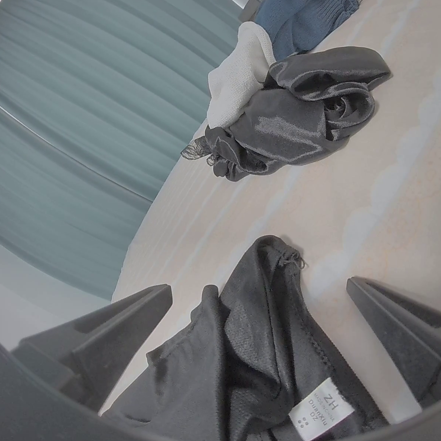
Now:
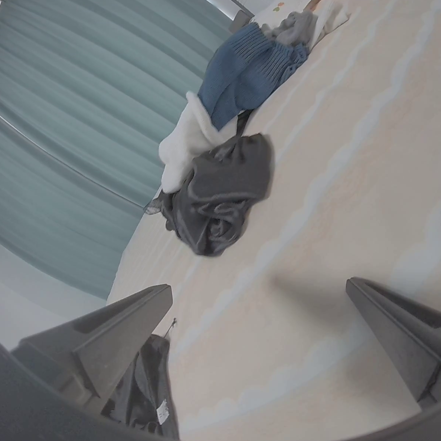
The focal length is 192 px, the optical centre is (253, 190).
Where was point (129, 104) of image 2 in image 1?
[137, 92]
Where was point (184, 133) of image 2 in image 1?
[247, 53]
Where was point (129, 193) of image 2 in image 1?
[135, 186]
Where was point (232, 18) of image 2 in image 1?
[242, 6]
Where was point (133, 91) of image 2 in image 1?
[141, 78]
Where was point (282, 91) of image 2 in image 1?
[343, 29]
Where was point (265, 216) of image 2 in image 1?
[402, 87]
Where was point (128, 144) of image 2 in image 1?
[136, 134]
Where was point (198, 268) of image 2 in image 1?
[295, 184]
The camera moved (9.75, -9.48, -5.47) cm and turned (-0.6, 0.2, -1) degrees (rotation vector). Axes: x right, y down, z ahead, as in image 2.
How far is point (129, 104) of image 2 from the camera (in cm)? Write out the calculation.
In image 1: (137, 92)
Lens distortion: too large to triangulate
Estimated depth ≈ 123.1 cm
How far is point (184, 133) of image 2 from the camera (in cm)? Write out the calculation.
In image 1: (247, 53)
Lens distortion: too large to triangulate
Estimated depth ≈ 27.3 cm
